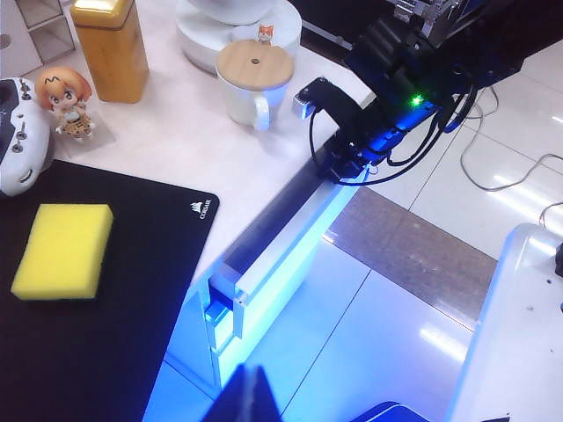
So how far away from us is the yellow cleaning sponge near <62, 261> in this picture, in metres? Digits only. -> 0.390
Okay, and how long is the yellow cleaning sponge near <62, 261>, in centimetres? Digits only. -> 10.2
